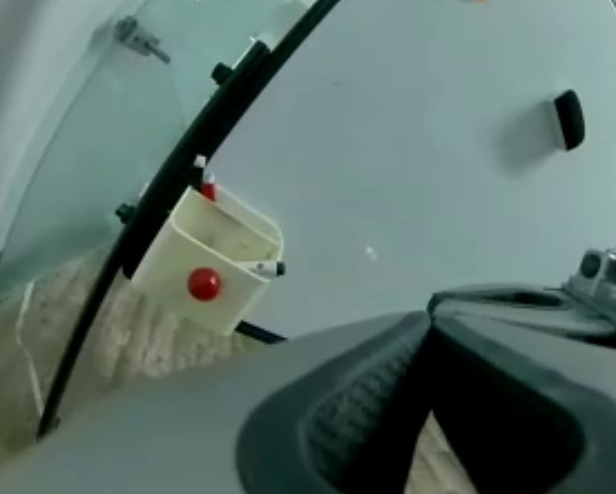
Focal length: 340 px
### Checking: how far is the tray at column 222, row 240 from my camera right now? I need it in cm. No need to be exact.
around 39 cm

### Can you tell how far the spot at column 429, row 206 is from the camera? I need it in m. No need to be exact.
around 0.48 m

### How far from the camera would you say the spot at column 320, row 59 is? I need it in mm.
around 373 mm

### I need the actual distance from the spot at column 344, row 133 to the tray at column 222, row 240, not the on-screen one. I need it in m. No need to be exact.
around 0.19 m

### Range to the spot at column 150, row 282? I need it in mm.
around 349 mm

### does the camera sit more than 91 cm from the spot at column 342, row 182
no

